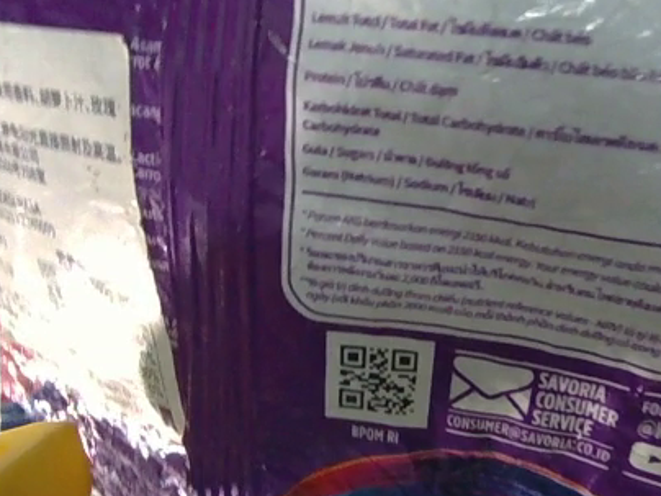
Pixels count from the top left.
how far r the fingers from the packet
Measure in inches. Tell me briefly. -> Distance from the fingertips to the packet: 1.3 in.
